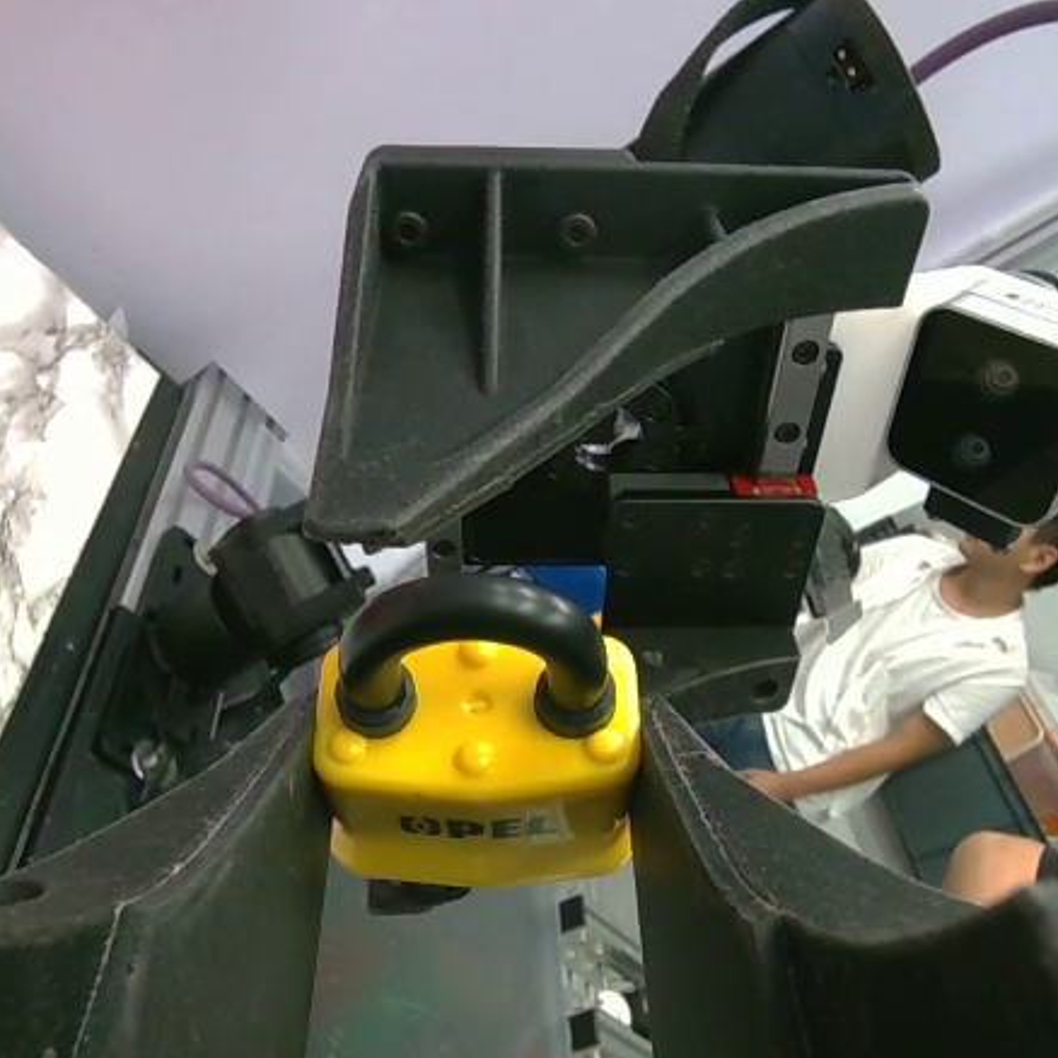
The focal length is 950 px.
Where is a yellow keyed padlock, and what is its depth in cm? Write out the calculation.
Pixel: (477, 745)
Edge pixels: (317, 730), (638, 730)
Size in pixels = 638 - 317 = 321 px
Real size ≈ 4.2 cm
Distance = focal length * real size / size in pixels = 950 * 4.2 / 321 = 12.4 cm
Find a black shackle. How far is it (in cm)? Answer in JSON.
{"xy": [460, 607], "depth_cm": 10.3}
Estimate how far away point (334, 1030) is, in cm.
57.2
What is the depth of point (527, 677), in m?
0.13
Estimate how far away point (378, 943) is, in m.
0.65
